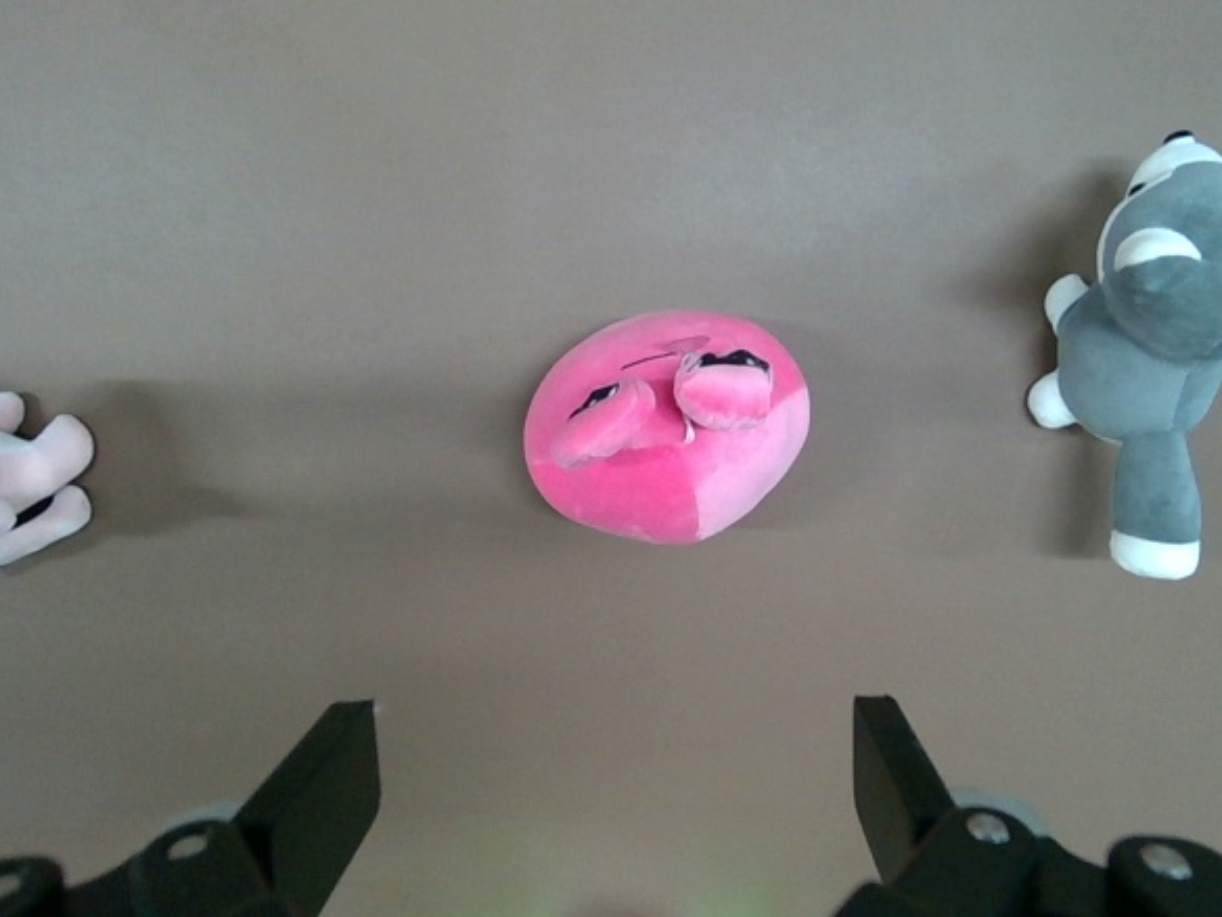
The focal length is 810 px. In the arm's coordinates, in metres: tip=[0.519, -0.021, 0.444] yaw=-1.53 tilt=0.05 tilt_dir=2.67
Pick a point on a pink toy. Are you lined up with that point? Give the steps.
Pink toy: at (668, 423)
Spot straight below the gripper: (658, 442)
Gap right in the image: about 0.005 m
Gap up in the image: about 0.011 m
Image right, in the arm's axes = (cos(yaw), sin(yaw)) = (cos(-1.53), sin(-1.53)) = (0.041, -0.999)
Image up, in the arm's axes = (-sin(yaw), cos(yaw)) = (0.999, 0.041)
Move = gap right * image right + gap up * image up = 0.005 * (0.041, -0.999) + 0.011 * (0.999, 0.041) = (0.011, -0.005) m
Goal = tip + move = (0.519, -0.021) + (0.011, -0.005) = (0.530, -0.026) m
Distance to move = sqrt(0.011^2 + (-0.005)^2) = 0.012 m
Lined up (within 0.02 m)? 0.012 < 0.02, so yes
